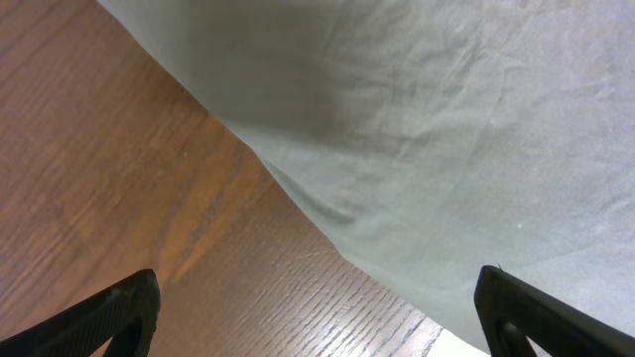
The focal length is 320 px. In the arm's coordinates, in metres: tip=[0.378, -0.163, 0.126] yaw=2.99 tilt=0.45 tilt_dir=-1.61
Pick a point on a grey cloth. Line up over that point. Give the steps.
Grey cloth: pixel (431, 114)
Going straight down, the gripper lands at: (324, 236)
Gap right in the image ~ 0.062 m
Gap up in the image ~ 0.073 m
Image right, in the arm's axes = (cos(yaw), sin(yaw)) = (cos(2.99), sin(2.99)) = (-0.989, 0.151)
Image up, in the arm's axes = (-sin(yaw), cos(yaw)) = (-0.151, -0.989)
Move = gap right * image right + gap up * image up = 0.062 * (-0.989, 0.151) + 0.073 * (-0.151, -0.989) = (-0.072, -0.063) m
Goal = tip + move = (0.378, -0.163) + (-0.072, -0.063) = (0.306, -0.226) m
Length of the move = sqrt((-0.072)**2 + (-0.063)**2) = 0.096 m
Lined up before moving (within 0.02 m)? 0.096 >= 0.02, so no
